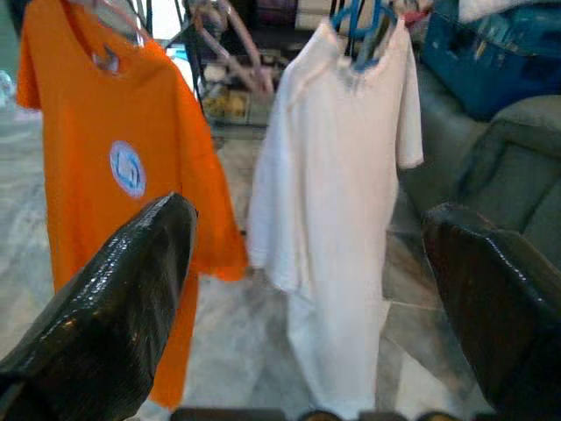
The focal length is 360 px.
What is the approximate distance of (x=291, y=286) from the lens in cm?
56.3

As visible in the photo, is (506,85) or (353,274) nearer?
(353,274)

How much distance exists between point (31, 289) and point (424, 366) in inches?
42.56

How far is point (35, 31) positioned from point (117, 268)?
1.867ft

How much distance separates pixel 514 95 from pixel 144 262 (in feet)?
3.593

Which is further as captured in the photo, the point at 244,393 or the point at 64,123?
the point at 244,393

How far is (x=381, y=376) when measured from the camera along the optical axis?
0.891 m

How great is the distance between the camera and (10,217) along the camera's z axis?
1.174 m

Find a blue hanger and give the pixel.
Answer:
(373, 26)

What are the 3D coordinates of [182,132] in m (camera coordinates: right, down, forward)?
(-0.105, -0.079, 0.378)

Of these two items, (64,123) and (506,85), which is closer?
(64,123)

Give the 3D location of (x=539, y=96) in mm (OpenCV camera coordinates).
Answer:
(653, -280, 900)

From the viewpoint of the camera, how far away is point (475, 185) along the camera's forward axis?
98.0 cm

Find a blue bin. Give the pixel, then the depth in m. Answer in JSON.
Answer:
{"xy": [491, 61], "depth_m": 0.943}

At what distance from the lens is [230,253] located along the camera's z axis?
1.530 ft

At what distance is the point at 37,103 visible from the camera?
0.576 metres

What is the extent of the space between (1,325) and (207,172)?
2.854 feet

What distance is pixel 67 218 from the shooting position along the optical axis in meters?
0.549

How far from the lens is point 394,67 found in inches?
20.12

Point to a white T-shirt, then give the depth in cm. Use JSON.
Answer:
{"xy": [337, 174], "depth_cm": 52.2}
